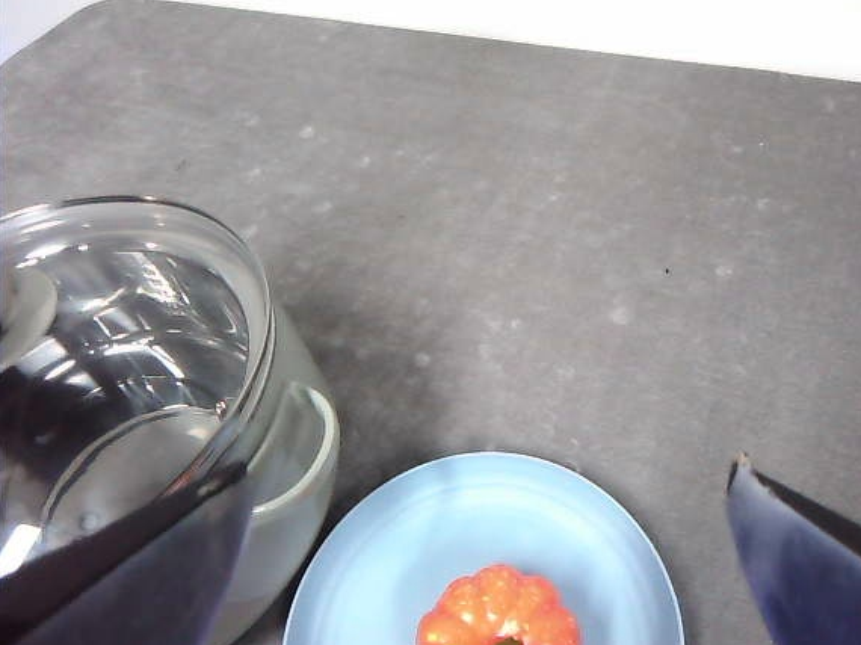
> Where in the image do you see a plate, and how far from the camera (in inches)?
x=376, y=594, 14.8 in
